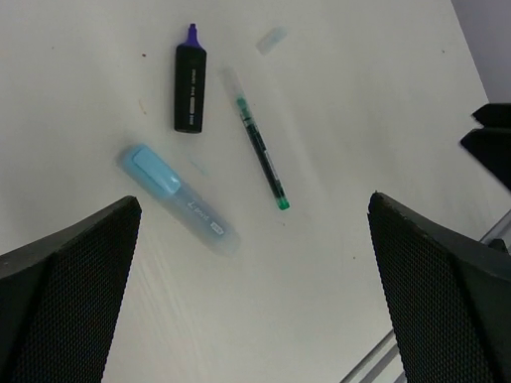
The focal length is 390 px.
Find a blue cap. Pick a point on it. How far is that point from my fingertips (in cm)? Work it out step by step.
Where the fingertips would meet: pixel (251, 203), depth ≈ 14.9 cm
Blue cap: pixel (145, 167), depth ≈ 29.0 cm
Ahead = object depth − fingertip depth = 29.0 − 14.9 = 14.1 cm
Right of the fingertips ≈ -8.0 cm
Down from the fingertips ≈ -0.9 cm
Total distance = √(ahead² + right² + down²) = √(14.1² + (-8.0)² + (-0.9)²) = 16.2 cm
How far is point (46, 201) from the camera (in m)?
0.263
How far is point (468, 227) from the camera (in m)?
0.543
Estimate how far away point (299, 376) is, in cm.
34.6
